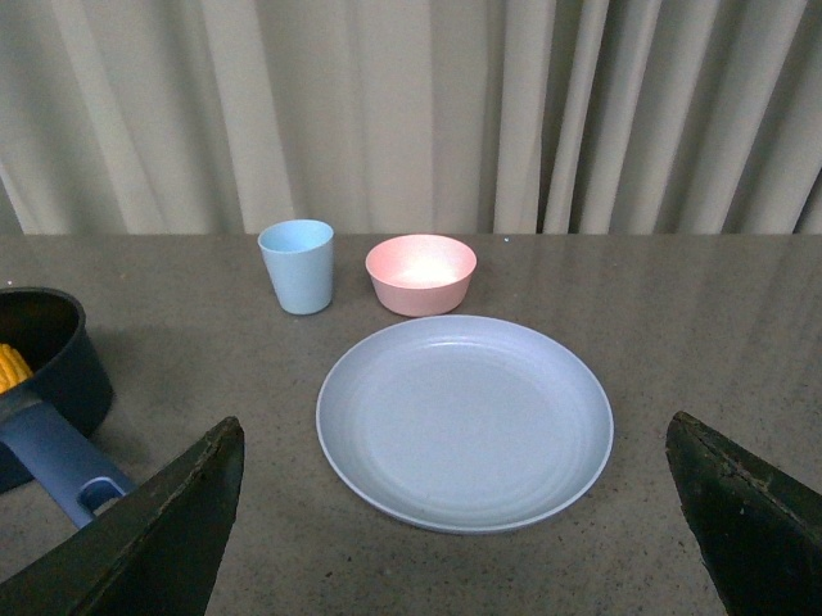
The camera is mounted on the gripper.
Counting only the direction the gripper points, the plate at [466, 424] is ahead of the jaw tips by 9.2 inches.
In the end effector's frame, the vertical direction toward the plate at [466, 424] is down.
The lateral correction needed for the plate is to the right.
